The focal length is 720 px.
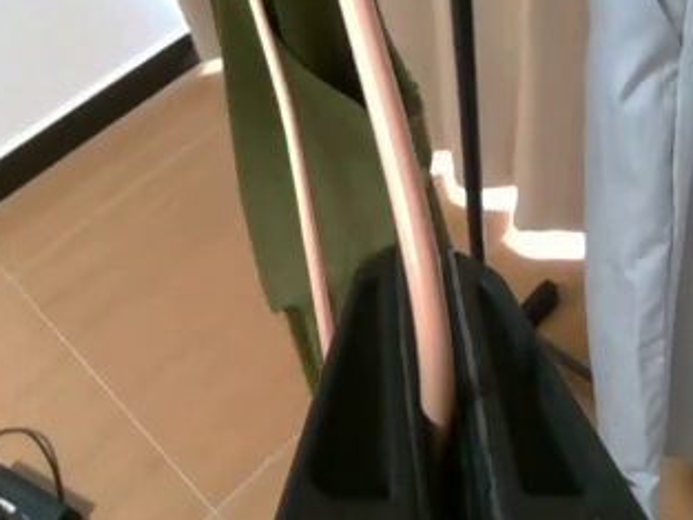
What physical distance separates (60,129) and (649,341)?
1850mm

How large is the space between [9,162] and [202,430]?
106.1cm

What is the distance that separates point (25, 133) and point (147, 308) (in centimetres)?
79.0

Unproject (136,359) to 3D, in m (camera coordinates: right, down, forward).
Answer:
(-0.438, 0.209, 1.504)

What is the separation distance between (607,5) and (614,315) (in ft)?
0.874

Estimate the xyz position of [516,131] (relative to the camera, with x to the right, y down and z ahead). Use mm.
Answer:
(285, -214, 1209)

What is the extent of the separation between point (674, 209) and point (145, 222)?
4.854 feet

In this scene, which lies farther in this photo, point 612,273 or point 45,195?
point 45,195

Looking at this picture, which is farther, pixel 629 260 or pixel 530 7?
pixel 530 7

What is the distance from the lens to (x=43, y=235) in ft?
5.975

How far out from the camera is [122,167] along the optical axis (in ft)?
6.318

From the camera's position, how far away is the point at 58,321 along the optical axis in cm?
161.9

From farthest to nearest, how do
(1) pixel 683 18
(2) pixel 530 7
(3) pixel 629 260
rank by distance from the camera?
(2) pixel 530 7 → (3) pixel 629 260 → (1) pixel 683 18

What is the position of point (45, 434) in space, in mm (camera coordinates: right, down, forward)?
(-599, 349, 1431)

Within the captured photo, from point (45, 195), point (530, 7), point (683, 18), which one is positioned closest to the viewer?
point (683, 18)

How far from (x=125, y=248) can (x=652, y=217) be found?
4.749ft

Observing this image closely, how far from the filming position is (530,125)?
116.3cm

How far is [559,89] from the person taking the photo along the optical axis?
109.6 centimetres

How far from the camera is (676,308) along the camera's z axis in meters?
0.612

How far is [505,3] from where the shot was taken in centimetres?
102.9

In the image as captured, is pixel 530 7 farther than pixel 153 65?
No

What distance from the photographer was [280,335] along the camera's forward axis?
1.457m

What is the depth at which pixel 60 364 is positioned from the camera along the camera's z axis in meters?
1.539
